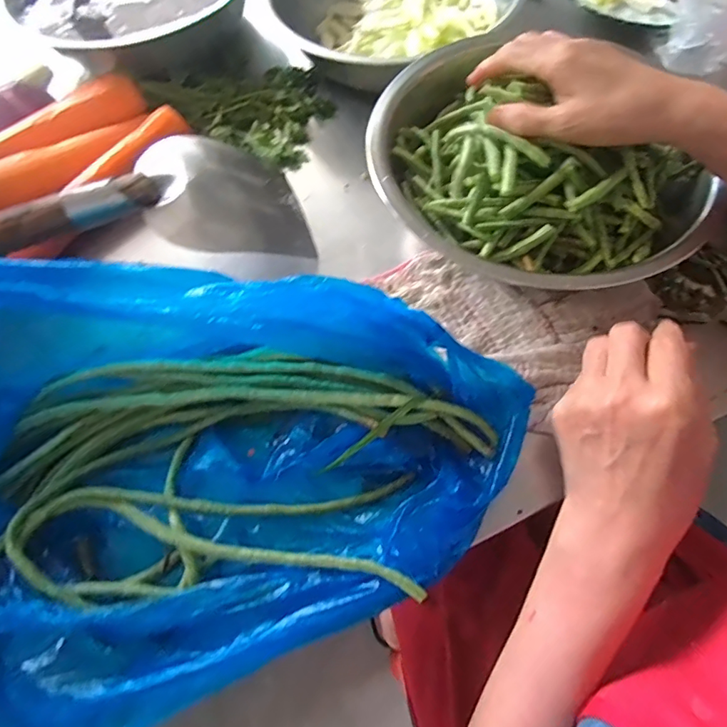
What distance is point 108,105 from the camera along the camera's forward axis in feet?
1.658

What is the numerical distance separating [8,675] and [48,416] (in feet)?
0.495

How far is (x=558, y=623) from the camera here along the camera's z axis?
0.275 m

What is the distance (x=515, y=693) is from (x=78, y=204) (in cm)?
43.0

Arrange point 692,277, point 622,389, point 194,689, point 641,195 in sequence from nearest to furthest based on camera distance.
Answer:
1. point 622,389
2. point 194,689
3. point 641,195
4. point 692,277

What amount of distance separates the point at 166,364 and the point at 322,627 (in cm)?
20.0

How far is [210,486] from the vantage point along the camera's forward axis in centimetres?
34.8

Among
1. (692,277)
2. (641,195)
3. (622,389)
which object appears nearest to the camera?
(622,389)

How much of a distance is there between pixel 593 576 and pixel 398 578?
11.2cm

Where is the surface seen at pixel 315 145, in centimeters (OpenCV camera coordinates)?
(-4.7, -22.8, 48.9)

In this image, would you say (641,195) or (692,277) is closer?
(641,195)

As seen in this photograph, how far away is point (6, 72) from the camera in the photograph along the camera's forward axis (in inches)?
22.98

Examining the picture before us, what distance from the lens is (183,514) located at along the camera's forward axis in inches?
13.63

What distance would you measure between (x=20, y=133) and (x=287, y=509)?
17.91 inches

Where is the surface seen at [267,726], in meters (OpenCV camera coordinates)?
(-0.162, 0.650, 1.002)

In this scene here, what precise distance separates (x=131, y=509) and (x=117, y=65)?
1.499 ft

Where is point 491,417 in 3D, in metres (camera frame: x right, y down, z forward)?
(0.089, 0.035, 0.330)

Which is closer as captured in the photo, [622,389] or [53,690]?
[622,389]

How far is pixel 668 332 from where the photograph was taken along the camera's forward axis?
0.270m

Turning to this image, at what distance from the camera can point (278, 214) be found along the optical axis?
1.378 feet

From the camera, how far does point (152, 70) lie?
518mm

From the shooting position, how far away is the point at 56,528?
361 millimetres
